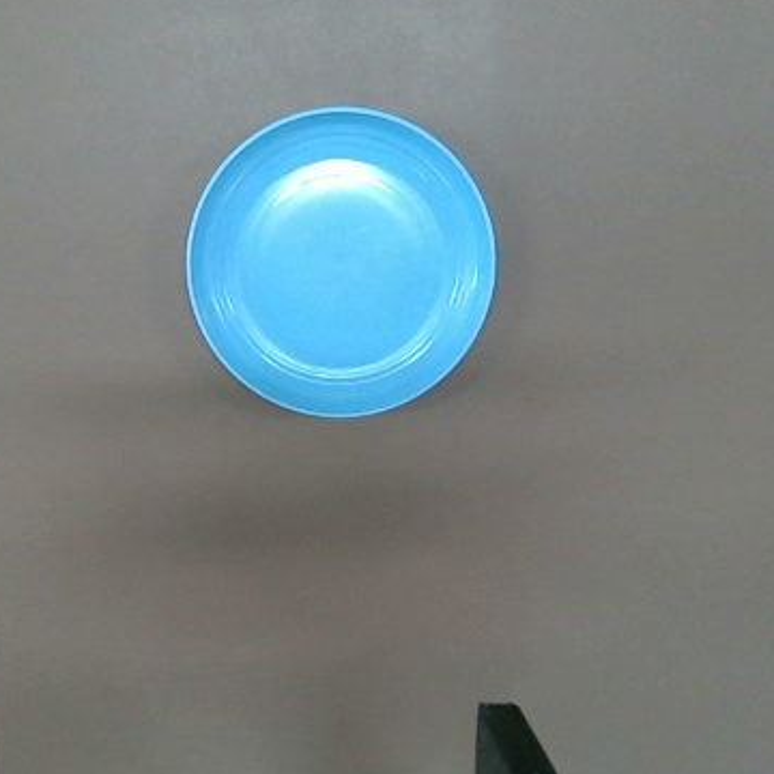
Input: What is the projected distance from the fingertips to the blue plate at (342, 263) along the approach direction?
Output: around 39.8 cm
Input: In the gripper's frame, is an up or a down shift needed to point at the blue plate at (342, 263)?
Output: up
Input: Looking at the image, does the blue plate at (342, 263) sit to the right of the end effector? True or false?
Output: true
